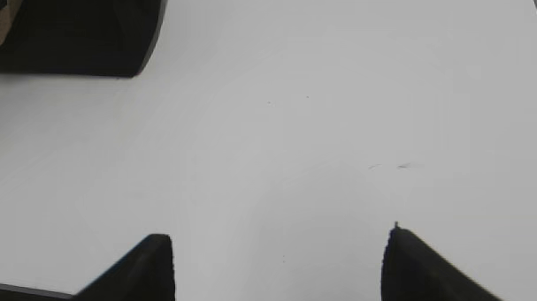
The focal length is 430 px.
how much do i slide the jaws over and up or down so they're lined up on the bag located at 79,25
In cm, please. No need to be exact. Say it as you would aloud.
Left: eighteen centimetres, then up: three centimetres.
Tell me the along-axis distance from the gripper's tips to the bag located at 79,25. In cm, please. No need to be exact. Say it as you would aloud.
Thirty-three centimetres.
